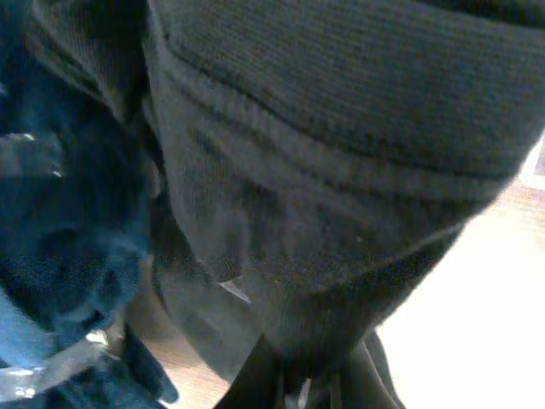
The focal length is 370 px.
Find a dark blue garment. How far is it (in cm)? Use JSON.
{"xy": [41, 242], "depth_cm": 10.3}
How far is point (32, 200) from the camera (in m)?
0.104
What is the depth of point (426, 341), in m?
0.171
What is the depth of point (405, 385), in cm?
17.9
